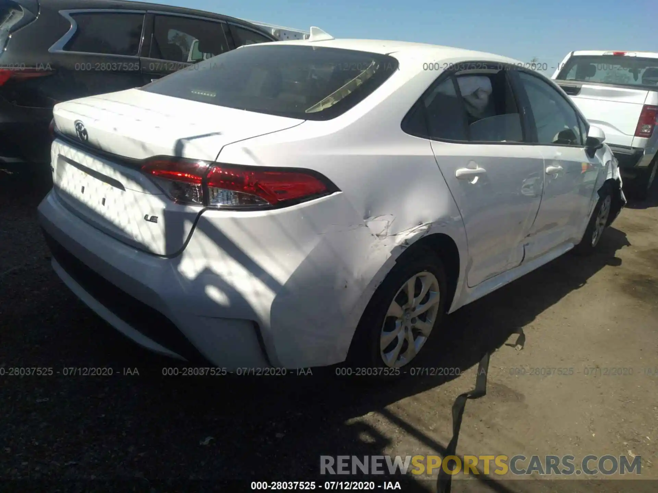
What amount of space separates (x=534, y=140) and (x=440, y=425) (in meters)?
1.84

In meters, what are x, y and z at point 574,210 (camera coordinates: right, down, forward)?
(1.79, -0.26, 3.88)

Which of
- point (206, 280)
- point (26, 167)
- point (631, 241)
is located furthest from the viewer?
point (631, 241)

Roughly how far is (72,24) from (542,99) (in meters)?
3.65

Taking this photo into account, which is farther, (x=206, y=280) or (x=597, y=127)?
(x=597, y=127)

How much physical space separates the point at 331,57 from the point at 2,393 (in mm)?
2199

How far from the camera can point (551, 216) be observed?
3.51 m

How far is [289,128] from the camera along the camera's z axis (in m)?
2.05

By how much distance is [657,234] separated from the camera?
19.0ft

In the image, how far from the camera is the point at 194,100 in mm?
2436

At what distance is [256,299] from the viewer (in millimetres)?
1890

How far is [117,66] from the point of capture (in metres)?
4.51

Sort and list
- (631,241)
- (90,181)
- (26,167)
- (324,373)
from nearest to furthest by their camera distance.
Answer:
(90,181), (324,373), (26,167), (631,241)

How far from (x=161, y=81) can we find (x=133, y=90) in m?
0.18

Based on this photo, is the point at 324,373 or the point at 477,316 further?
the point at 477,316

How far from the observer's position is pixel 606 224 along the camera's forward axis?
4930mm

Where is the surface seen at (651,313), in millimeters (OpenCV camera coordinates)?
(2311, 480, 3816)

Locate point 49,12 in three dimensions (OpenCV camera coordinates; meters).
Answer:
(-2.19, -1.84, 4.17)

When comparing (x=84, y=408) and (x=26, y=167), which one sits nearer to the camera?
(x=84, y=408)

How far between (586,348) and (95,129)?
117 inches

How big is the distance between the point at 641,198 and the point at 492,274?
5354mm

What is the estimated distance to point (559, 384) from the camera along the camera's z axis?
286 centimetres

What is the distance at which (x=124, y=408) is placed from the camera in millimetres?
2312
